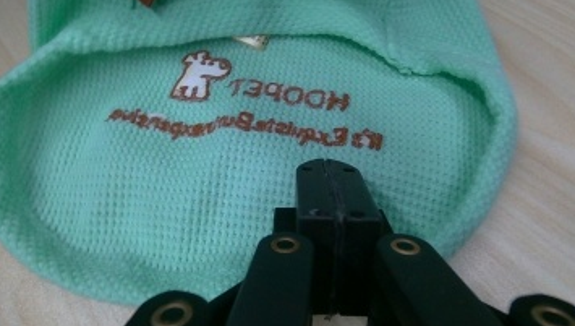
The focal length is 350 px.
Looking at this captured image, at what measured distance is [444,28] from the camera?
0.121m

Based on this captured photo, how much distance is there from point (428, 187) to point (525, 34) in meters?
0.089

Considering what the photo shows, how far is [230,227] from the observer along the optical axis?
9.3cm

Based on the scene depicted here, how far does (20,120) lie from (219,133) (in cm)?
7.0

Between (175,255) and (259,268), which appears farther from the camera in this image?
(175,255)

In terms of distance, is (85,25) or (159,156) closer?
(159,156)

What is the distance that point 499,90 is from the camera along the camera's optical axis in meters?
0.100

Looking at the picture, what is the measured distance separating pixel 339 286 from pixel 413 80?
7.1 cm

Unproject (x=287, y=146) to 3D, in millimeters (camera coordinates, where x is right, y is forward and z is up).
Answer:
(0, 101, 5)

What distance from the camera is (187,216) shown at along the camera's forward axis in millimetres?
93

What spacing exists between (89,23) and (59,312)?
10.3 cm

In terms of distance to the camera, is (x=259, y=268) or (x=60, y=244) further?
(x=60, y=244)

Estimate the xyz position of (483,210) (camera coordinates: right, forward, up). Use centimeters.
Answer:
(5.6, 10.0, -1.3)

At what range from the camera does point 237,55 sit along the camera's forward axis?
0.127 meters

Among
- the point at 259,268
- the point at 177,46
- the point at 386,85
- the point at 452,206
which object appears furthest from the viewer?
the point at 177,46

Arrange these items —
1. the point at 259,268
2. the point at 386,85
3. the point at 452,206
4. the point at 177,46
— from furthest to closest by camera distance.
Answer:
the point at 177,46 > the point at 386,85 > the point at 452,206 > the point at 259,268

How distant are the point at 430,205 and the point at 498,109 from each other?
0.034 metres

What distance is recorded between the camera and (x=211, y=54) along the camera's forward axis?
0.129 meters

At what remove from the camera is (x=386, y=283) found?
0.206 ft

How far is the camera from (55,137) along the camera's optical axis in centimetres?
11.5

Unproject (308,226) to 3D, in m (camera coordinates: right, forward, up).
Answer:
(0.004, 0.073, -0.013)

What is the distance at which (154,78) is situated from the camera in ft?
0.407

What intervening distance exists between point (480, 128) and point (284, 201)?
5.8 centimetres
